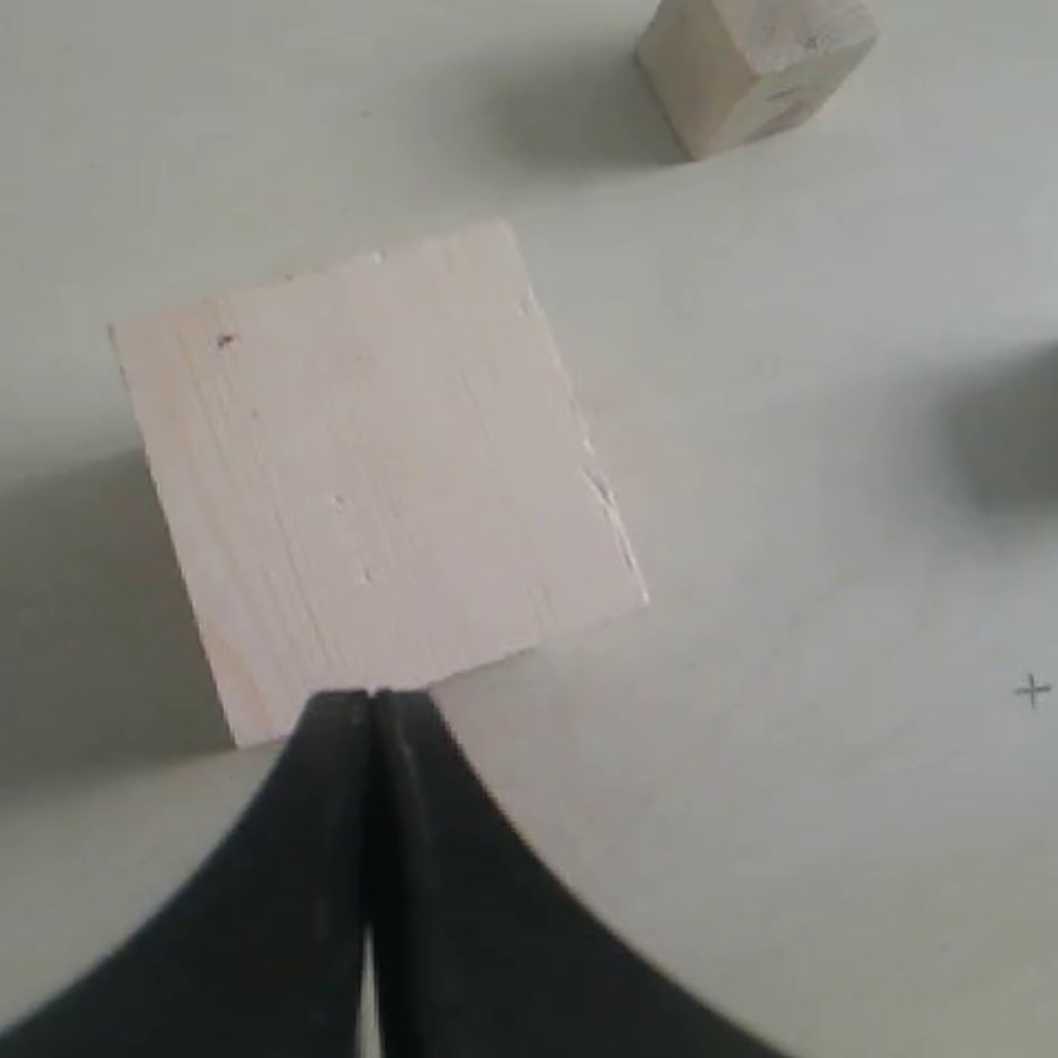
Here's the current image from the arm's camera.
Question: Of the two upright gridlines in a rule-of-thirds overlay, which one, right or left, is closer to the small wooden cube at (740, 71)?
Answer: right

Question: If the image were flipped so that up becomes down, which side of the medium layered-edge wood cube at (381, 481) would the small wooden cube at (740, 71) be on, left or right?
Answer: right

